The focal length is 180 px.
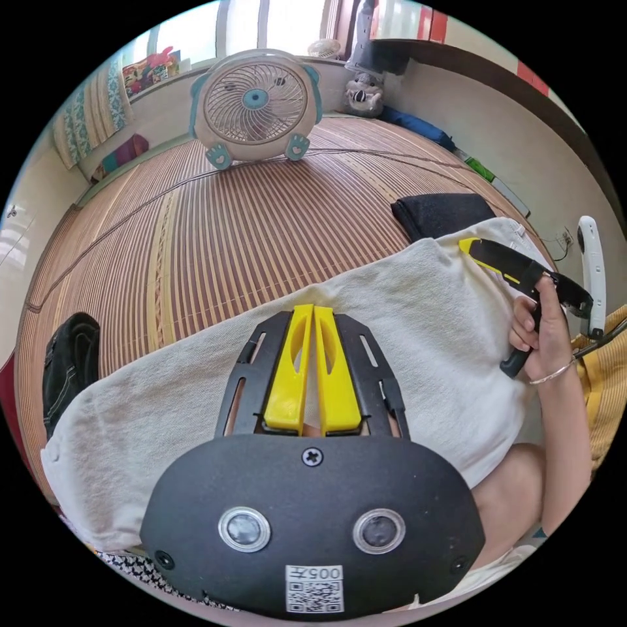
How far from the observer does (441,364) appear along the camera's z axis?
0.185 metres

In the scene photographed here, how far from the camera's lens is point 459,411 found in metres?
0.166

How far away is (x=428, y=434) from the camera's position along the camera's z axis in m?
0.157

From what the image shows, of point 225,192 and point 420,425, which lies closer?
point 420,425

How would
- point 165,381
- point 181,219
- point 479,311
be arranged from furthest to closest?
point 181,219, point 479,311, point 165,381

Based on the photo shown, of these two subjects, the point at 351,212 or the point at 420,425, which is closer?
the point at 420,425

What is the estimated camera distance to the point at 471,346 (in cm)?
18.7

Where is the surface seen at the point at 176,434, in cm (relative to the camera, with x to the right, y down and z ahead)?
(-15.4, 12.9, 14.4)

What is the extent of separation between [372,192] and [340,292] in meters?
0.324

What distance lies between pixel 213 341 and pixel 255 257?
14.8 centimetres

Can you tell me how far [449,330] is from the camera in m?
0.190

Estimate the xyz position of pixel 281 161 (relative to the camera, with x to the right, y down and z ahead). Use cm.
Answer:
(-9.4, -44.9, 41.1)

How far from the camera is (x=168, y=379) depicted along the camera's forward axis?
0.158 m

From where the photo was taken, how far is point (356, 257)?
280 mm

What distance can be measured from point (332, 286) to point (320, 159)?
0.476 m

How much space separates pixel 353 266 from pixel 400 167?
508 millimetres

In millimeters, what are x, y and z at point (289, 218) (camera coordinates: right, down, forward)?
(-47, -181, 306)

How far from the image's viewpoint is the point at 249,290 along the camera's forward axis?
24.3 cm

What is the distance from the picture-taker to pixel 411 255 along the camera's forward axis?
223mm

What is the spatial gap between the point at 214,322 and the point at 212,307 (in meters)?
0.022

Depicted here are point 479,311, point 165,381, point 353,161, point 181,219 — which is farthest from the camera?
point 353,161

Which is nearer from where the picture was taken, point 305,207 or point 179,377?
point 179,377

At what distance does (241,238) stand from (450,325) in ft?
1.105
